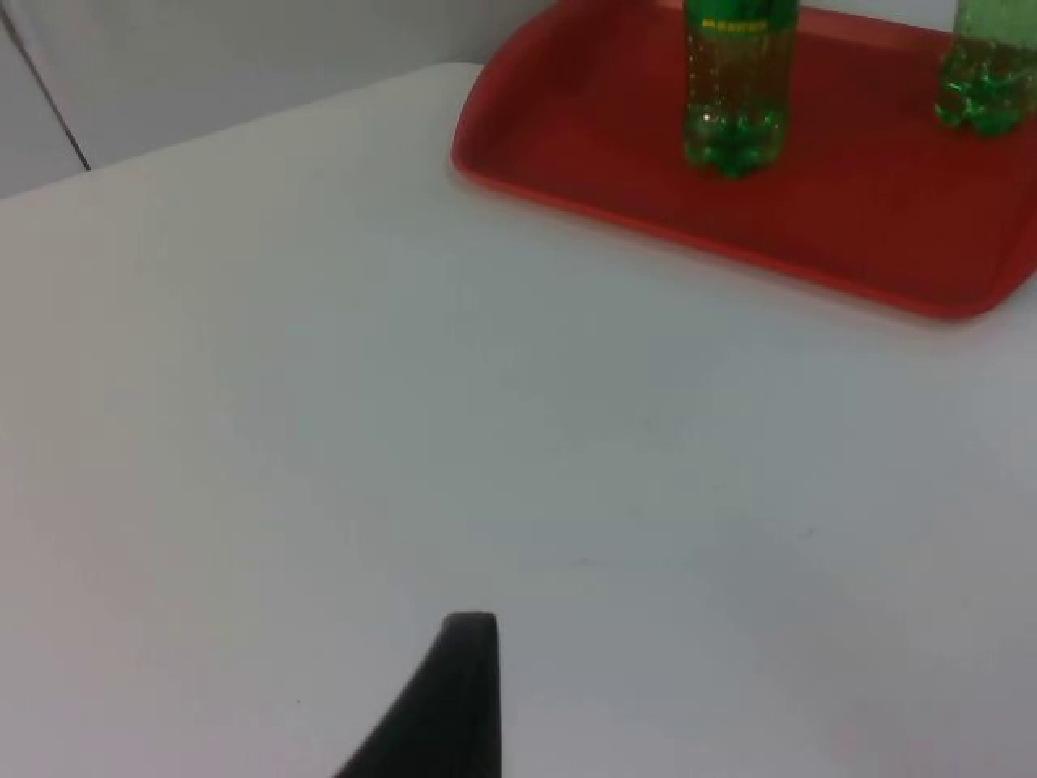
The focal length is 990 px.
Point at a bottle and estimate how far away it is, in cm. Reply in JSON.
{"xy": [739, 39], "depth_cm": 55.1}
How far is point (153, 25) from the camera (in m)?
0.652
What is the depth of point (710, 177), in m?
0.623
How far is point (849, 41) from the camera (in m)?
0.702
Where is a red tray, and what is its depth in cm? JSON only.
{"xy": [887, 206], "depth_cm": 58.7}
